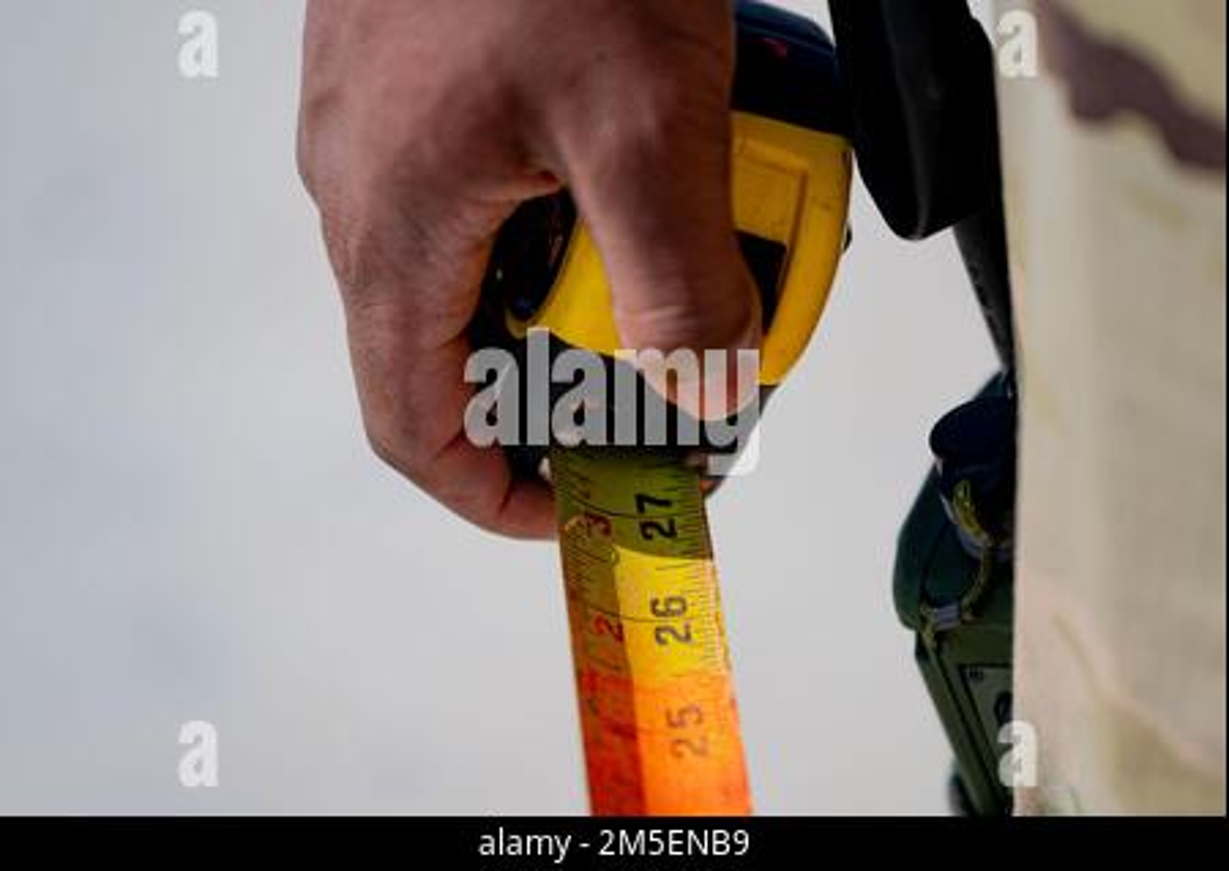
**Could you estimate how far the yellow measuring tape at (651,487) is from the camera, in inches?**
The depth is 25.0 inches.

